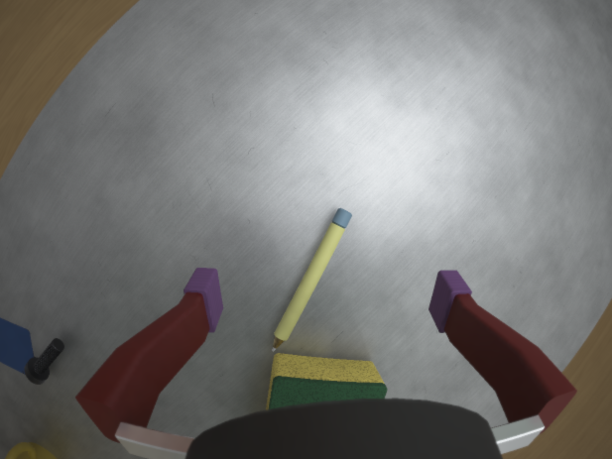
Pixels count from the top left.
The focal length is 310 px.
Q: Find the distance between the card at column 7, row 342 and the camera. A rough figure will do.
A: 19 cm
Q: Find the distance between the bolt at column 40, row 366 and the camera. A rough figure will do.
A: 17 cm
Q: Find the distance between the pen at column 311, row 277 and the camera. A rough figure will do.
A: 19 cm
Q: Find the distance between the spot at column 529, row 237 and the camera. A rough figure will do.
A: 21 cm
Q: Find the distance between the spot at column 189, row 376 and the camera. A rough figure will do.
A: 20 cm
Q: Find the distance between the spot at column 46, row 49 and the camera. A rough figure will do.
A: 76 cm
